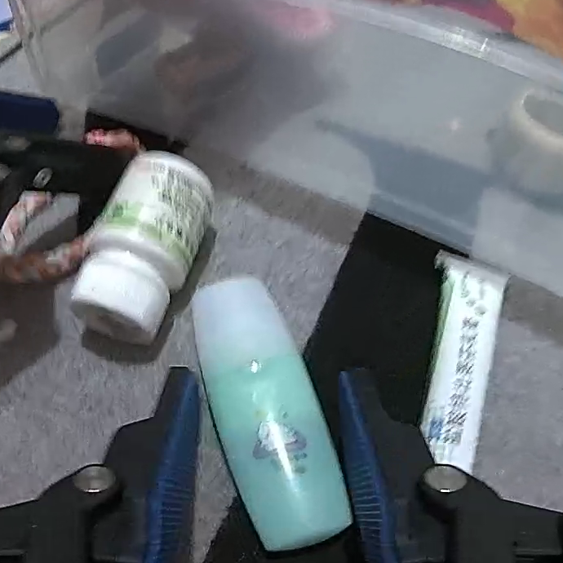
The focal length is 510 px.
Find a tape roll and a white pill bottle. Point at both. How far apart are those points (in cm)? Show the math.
Tape roll: at (547, 136), depth ≈ 10.8 cm
White pill bottle: at (144, 243), depth ≈ 12.8 cm
Offset across the image ≈ 10.5 cm
Depth offset = 12.8 - 10.8 = 2.0 cm
Straight-line distance = √(offset across the image² + depth offset²) = √(10.5² + 2.0²) = 10.7 cm
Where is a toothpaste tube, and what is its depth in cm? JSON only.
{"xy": [470, 290], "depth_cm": 13.3}
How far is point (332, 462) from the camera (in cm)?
10.6
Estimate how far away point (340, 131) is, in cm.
14.6
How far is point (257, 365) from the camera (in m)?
0.12
